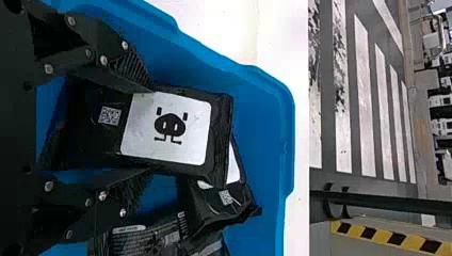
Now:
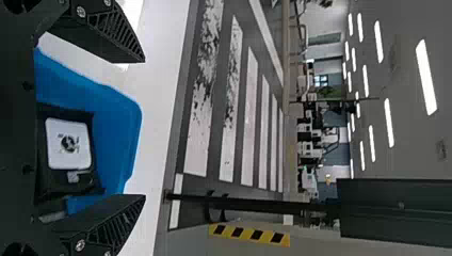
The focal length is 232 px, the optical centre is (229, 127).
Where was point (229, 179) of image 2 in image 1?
[348, 170]
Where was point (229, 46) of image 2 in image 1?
[331, 18]
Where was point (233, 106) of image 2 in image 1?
[344, 86]
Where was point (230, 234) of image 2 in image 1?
[359, 234]
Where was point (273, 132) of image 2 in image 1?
[396, 111]
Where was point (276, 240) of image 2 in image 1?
[429, 249]
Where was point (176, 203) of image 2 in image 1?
hidden
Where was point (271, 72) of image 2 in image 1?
[385, 37]
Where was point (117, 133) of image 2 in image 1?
[267, 132]
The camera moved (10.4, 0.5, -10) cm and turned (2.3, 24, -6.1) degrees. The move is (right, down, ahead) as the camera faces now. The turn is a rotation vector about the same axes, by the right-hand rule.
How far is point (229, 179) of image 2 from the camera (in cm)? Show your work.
Match in image 1: (348, 170)
Lens distortion: small
Without the rotation = (348, 170) rotated by (-2.3, -24, 6.1) degrees = (237, 181)
Parallax in x = 237 - 229 = 8 px, too small to triangulate
Estimated depth ≈ 285.2 cm
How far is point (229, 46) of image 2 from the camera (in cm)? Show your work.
Match in image 1: (331, 18)
Lens distortion: small
Without the rotation = (331, 18) rotated by (-2.3, -24, 6.1) degrees = (236, 44)
Parallax in x = 236 - 229 = 7 px, too small to triangulate
Estimated depth ≈ 306.8 cm
